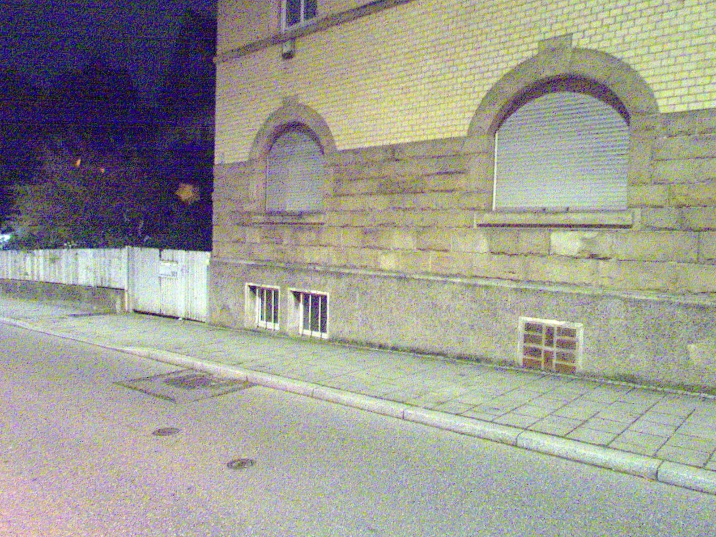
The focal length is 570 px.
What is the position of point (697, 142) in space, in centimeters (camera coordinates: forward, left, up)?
(530, -327, 118)

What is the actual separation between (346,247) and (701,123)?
16.1 feet

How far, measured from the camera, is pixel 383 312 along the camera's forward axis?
805cm

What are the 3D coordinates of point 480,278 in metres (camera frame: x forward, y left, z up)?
(6.98, -1.52, -0.12)

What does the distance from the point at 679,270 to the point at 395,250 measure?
3575mm

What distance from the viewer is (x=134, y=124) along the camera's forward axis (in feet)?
134

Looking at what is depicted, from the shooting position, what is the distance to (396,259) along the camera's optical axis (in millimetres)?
7894

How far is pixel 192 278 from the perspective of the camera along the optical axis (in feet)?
38.5

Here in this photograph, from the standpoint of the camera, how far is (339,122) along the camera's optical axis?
8.63 metres

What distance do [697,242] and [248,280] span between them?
23.4ft

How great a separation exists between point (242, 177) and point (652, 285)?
7215 mm

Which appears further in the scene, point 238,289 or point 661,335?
point 238,289

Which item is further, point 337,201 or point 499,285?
point 337,201

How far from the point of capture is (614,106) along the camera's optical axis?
605 cm

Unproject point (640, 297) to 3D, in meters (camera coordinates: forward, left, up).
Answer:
(5.65, -2.87, -0.28)

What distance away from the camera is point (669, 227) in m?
5.48

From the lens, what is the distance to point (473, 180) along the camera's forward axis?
7.04 meters

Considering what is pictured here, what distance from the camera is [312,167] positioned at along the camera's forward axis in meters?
9.39

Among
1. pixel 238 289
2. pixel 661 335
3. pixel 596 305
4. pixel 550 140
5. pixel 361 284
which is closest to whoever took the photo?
pixel 661 335

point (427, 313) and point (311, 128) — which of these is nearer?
point (427, 313)

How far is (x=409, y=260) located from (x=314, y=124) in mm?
2862

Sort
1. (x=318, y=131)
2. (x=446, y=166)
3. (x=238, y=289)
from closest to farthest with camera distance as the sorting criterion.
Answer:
(x=446, y=166) < (x=318, y=131) < (x=238, y=289)

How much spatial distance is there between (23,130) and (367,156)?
2780cm
